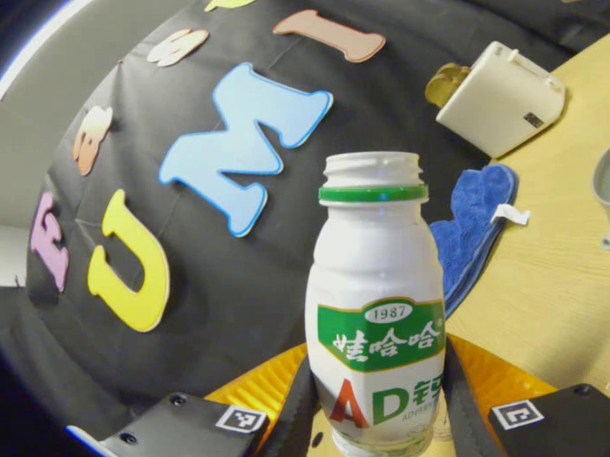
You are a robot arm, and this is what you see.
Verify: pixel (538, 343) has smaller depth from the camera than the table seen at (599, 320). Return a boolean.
false

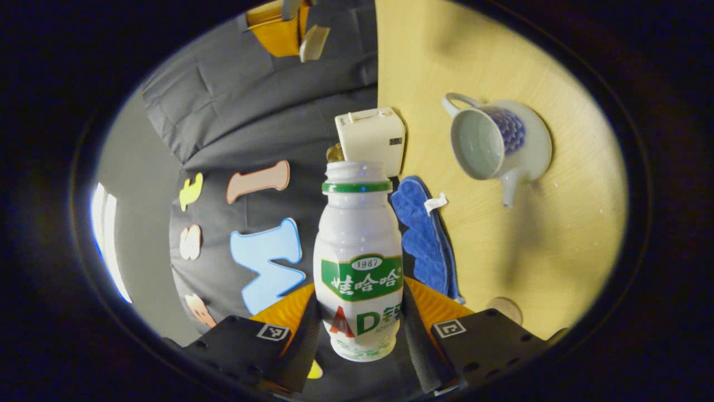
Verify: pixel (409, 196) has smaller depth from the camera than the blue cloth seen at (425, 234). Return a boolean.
false

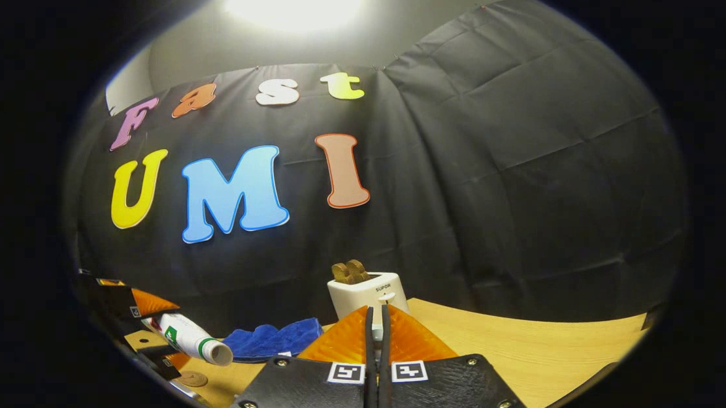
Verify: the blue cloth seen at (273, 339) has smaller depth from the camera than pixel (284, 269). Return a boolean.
true

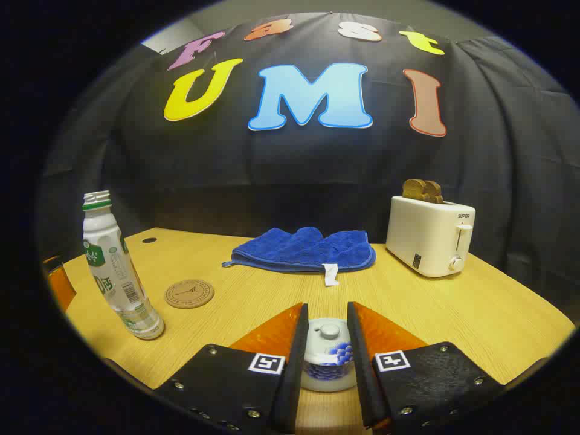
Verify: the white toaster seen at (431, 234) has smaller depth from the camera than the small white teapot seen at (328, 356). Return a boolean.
false

